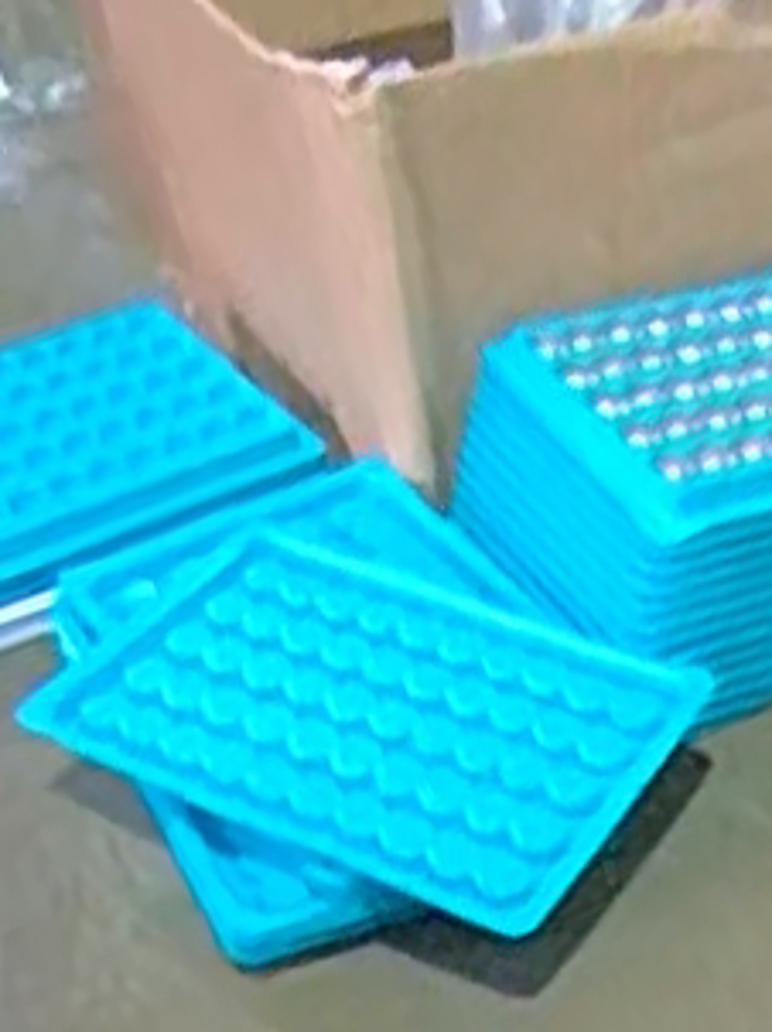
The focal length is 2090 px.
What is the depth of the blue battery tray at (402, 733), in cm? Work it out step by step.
Edges: (19, 721), (705, 674)
Real size ≈ 15.9 cm
Size in the image = √((705 - 19)² + (721 - 674)²) = 688 px
Distance from the camera = focal length × real size / size in the image = 2090 × 15.9 / 688 = 48.3 cm
